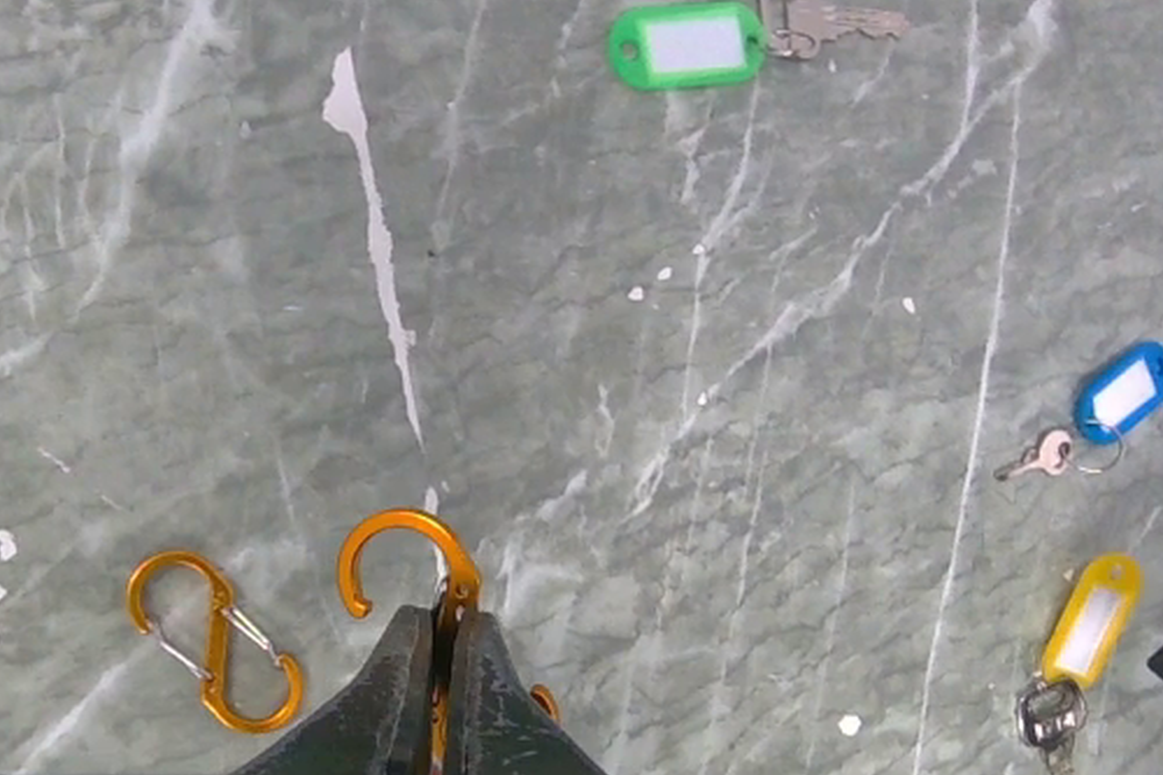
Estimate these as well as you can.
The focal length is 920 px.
If detections are sorted by top-left-origin y in ascending order, which comes first, the green-tagged key at (687,43) or the blue tag at (1131,387)?
=> the green-tagged key
If paint floods the photo upward from the bottom, does the green-tagged key at (687,43) stay clear of it longer than the blue tag at (1131,387)?
=> yes
To tow the blue tag at (1131,387) closer to the centre of the photo, which side of it should the rope be tied to, right or left?
=> left
